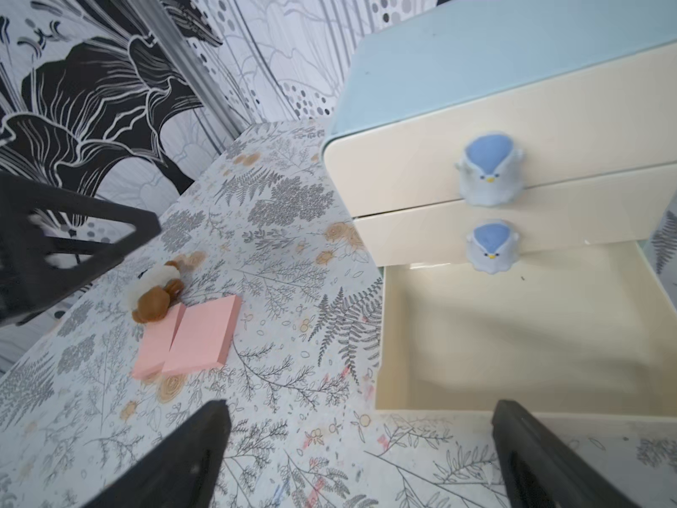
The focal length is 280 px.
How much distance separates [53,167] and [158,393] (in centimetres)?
46.3

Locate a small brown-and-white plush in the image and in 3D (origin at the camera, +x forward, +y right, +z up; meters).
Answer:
(156, 295), at (0.395, -0.238, -0.051)

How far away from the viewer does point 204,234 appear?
49.6cm

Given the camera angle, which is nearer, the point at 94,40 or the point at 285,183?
the point at 285,183

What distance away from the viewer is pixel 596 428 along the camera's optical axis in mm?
159

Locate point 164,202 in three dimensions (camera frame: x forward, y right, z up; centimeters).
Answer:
(67.8, -39.0, 10.7)

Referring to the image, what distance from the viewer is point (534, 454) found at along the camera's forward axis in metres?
0.071

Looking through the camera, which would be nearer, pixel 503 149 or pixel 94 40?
pixel 503 149

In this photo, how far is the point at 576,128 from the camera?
11.6 centimetres

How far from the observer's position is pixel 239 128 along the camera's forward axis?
751 millimetres

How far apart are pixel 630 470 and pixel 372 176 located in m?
0.209

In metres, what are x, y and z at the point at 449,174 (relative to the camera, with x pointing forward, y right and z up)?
(0.148, 0.059, 0.040)

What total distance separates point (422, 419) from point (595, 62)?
209 millimetres

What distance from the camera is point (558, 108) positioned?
0.111 m

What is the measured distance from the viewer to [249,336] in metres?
0.322

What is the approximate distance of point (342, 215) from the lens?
0.374 meters

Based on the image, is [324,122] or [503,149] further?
[324,122]

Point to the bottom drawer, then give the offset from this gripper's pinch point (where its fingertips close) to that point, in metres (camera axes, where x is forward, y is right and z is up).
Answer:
(530, 335), offset (0.107, 0.136, -0.006)

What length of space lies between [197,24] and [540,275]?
71.3 centimetres
